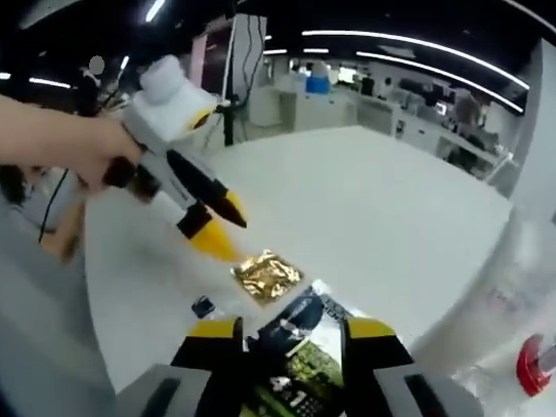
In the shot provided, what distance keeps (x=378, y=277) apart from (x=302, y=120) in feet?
9.475

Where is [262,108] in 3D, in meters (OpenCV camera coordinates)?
(-0.269, -1.648, 3.292)

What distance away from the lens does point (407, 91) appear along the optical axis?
3.293 metres

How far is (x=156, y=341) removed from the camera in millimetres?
163

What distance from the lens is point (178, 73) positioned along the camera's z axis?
14.2 centimetres

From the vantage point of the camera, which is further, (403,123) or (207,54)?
(403,123)

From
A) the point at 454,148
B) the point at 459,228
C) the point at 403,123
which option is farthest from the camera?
the point at 454,148

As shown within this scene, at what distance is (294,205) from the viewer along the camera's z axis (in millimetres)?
373

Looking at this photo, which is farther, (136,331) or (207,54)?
(207,54)

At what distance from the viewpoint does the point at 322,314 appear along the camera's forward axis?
201mm

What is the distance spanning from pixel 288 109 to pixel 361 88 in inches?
81.74

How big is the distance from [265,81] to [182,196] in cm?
397.4

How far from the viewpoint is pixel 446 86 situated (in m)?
2.675

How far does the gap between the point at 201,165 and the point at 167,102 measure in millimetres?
98

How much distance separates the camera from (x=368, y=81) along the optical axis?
3.694m

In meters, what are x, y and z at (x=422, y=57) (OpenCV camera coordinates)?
(2.718, -3.039, 2.759)

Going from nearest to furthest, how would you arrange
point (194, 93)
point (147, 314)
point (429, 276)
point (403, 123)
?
point (194, 93) → point (147, 314) → point (429, 276) → point (403, 123)

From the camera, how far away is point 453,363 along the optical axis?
132 mm

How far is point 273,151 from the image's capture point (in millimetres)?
596

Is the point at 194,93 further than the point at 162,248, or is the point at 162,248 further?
the point at 162,248

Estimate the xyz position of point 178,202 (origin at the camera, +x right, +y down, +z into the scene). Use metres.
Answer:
(-0.090, -0.007, 0.183)

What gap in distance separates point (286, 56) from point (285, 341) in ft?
16.740

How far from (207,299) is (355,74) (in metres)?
4.865
